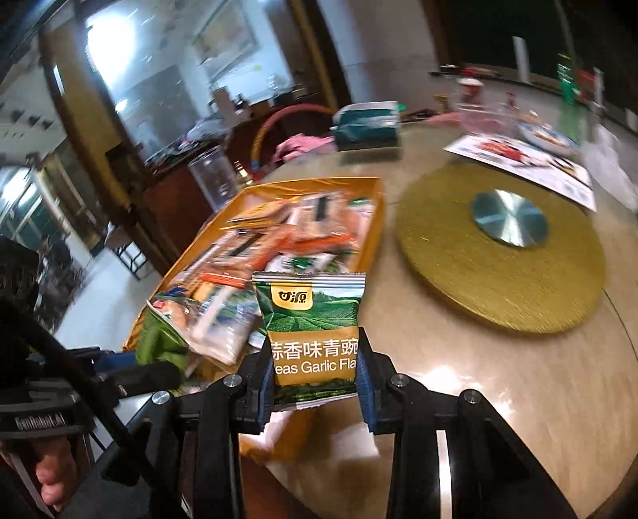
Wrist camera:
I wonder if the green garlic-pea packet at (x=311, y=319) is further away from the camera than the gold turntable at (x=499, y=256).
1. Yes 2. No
2.
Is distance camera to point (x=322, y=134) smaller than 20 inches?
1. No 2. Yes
1.
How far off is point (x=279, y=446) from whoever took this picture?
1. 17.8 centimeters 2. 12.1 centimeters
2.
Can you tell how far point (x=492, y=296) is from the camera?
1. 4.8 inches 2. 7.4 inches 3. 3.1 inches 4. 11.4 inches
2.
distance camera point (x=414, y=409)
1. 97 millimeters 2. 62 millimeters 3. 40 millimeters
2.
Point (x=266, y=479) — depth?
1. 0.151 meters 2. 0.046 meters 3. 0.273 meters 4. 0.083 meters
1.
